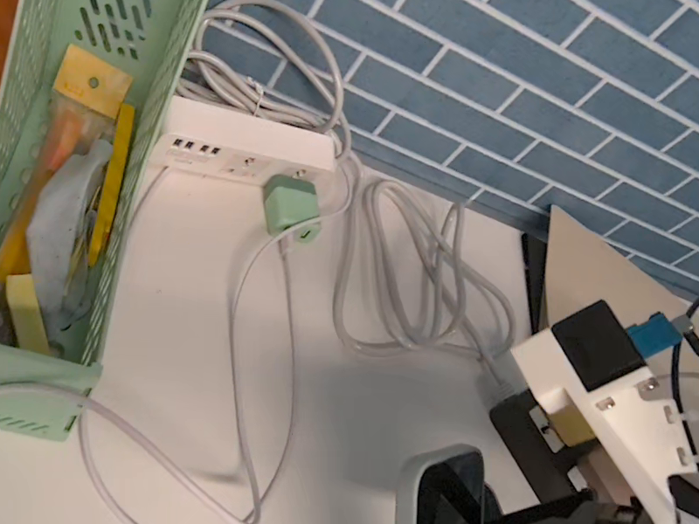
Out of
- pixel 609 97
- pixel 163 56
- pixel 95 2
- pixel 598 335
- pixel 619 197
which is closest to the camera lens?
pixel 598 335

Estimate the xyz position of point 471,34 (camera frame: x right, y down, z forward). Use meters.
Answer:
(0.106, -0.195, 0.547)

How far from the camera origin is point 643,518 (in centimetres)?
24.4

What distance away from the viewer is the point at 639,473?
0.816 feet

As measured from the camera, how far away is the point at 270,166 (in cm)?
48.2

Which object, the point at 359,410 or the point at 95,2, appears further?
the point at 359,410

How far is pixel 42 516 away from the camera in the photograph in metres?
0.298

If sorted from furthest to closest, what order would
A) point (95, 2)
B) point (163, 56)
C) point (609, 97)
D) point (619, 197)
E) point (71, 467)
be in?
point (619, 197)
point (609, 97)
point (163, 56)
point (95, 2)
point (71, 467)

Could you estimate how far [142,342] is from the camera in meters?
0.376

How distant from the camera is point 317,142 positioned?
0.498m

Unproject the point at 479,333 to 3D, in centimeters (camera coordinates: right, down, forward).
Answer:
(11.4, 6.1, 57.1)

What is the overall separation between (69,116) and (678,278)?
2.640 feet

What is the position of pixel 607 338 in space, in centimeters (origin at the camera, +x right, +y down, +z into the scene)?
(10.2, 2.8, 25.9)

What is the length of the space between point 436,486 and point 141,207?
0.903ft

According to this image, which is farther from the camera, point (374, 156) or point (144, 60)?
point (374, 156)

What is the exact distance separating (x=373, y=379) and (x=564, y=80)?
1.110ft

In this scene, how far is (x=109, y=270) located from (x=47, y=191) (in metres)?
0.076

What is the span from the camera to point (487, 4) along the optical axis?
1.725 ft

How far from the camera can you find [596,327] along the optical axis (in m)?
0.260

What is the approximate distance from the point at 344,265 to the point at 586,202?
0.372 meters

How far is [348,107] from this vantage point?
1.977 feet

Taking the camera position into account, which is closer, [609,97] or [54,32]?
[54,32]

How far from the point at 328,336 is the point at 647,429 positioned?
25.3 cm
